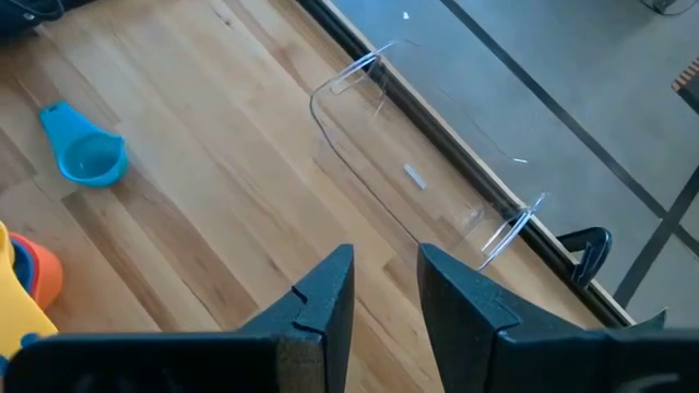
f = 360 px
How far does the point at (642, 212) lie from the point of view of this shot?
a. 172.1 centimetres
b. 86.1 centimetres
a
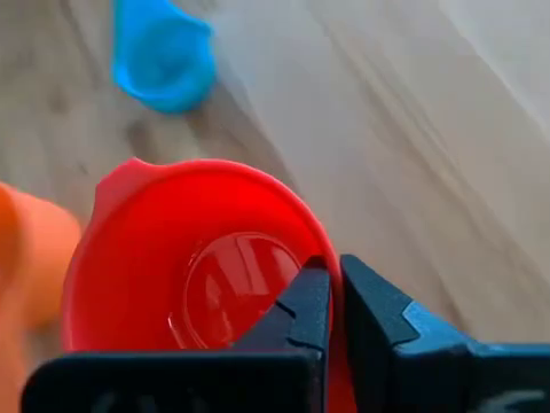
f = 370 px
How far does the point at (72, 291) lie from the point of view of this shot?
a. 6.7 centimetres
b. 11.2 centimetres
b
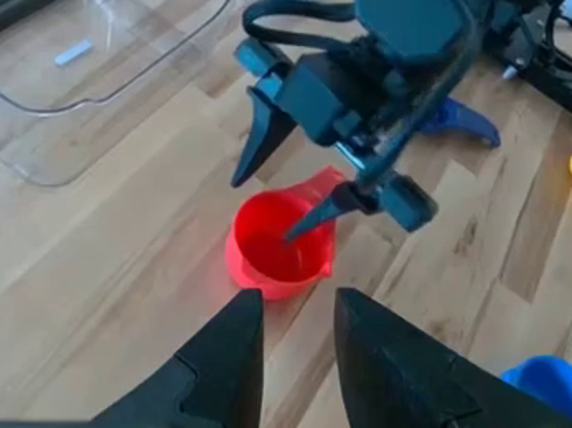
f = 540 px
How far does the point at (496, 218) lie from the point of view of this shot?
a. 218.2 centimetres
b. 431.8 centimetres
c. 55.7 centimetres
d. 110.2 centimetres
c
